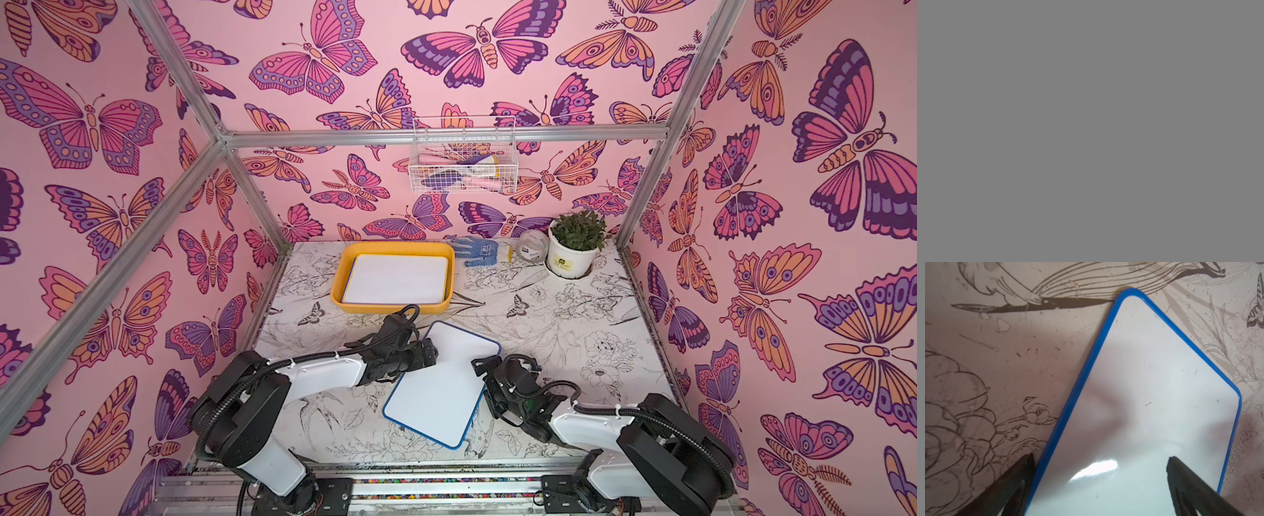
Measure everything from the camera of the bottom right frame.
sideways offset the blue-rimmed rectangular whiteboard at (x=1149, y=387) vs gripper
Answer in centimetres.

right by 4 cm

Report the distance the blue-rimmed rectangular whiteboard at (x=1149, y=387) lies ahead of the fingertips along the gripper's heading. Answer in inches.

2 in

